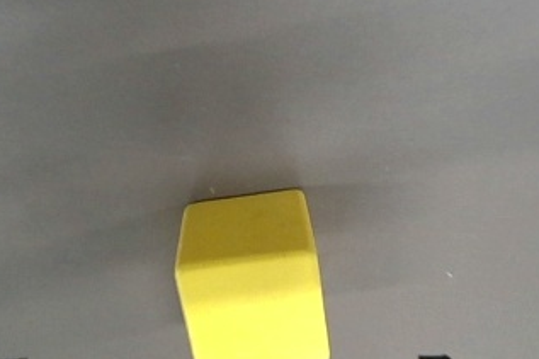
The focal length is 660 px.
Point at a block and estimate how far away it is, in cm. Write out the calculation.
Location: (250, 283)
Edges: (178, 294), (320, 275)
Apparent span = √((320 - 178)² + (294 - 275)²) = 143 px
Physical span ≈ 5.0 cm
Distance = focal length × physical span / apparent span = 660 × 5.0 / 143 = 23.1 cm
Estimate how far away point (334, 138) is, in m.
0.267
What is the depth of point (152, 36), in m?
0.249
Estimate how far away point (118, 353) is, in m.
0.298
